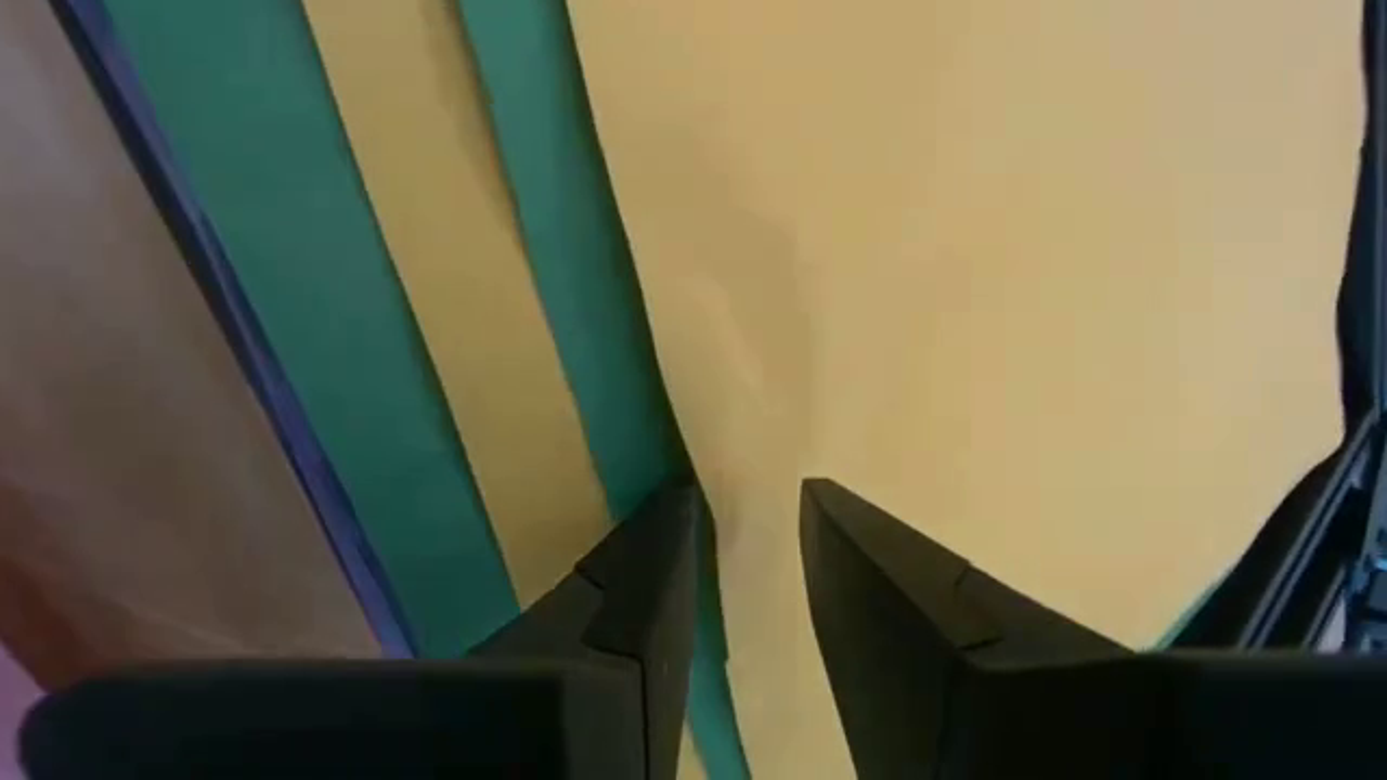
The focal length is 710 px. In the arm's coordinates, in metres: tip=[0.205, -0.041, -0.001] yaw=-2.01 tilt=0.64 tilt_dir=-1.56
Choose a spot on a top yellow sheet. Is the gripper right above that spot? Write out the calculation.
Top yellow sheet: at (737, 412)
Where the gripper would land: (722, 498)
Gap right in the picture ≈ 0.002 m
Gap up in the picture ≈ 0.014 m
Picture right, in the arm's axes = (cos(yaw), sin(yaw)) = (cos(-2.01), sin(-2.01)) = (-0.425, -0.905)
Picture up, in the arm's axes = (-sin(yaw), cos(yaw)) = (0.905, -0.425)
Move = gap right × picture right + gap up × picture up = 0.002 × (-0.425, -0.905) + 0.014 × (0.905, -0.425) = (0.012, -0.008) m
New position = tip + move = (0.205, -0.041) + (0.012, -0.008) = (0.217, -0.049) m
Distance to move = √(0.012² + (-0.008)²) = 0.014 m
Lined up (within 0.02 m)? 0.014 < 0.02, so yes
